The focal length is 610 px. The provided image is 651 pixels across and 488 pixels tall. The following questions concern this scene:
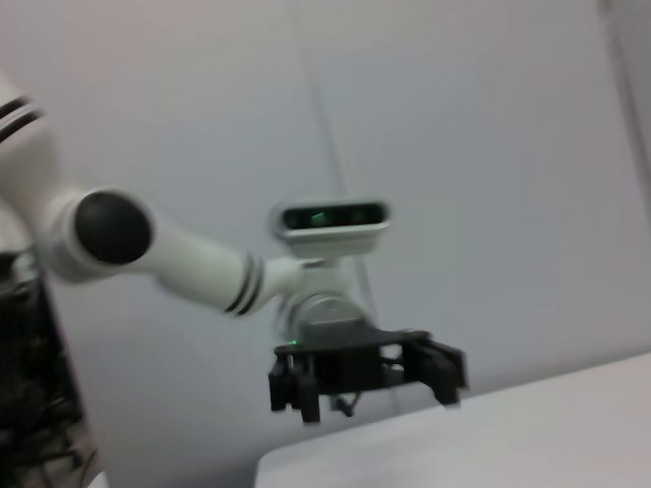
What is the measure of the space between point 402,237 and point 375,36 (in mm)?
282

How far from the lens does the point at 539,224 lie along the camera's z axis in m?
0.890

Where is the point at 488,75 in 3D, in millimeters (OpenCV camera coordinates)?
(220, -239, 872)

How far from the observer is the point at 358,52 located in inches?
33.72

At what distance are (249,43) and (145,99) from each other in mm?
160

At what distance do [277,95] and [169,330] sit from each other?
36.0cm

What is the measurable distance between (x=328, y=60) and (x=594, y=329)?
54.5 centimetres

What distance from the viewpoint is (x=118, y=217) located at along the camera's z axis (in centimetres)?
46.5

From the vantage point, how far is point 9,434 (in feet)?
9.332

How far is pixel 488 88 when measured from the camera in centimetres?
87.3

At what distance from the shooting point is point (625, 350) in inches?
35.86

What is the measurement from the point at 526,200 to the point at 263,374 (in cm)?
45.0

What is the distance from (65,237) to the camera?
1.503 ft

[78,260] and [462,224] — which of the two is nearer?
[78,260]

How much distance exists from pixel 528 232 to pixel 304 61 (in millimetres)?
399

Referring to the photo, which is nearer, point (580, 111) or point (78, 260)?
point (78, 260)

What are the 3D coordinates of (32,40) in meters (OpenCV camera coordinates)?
(-0.399, -0.273, 0.826)

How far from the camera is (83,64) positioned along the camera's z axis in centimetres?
83.3

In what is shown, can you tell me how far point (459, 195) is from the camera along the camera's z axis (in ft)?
2.887

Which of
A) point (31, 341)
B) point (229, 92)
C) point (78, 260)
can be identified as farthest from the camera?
point (31, 341)

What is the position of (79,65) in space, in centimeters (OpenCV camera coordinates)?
(-33.8, -24.1, 83.2)

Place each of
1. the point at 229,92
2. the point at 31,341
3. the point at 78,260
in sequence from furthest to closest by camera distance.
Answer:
1. the point at 31,341
2. the point at 229,92
3. the point at 78,260

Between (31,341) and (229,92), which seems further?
(31,341)
